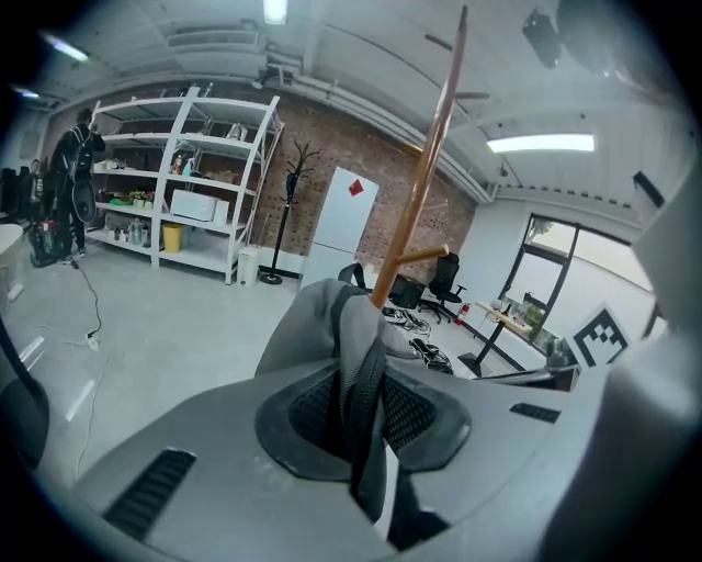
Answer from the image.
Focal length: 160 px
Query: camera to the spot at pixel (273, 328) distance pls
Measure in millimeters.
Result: That's 1221 millimeters.
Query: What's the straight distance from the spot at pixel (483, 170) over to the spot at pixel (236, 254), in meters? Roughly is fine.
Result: It's about 4.03 meters.
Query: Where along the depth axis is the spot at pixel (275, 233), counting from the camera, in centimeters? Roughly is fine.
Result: It's 202 centimeters away.
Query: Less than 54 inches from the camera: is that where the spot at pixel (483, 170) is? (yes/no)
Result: no
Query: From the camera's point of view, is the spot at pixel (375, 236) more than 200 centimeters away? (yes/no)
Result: yes
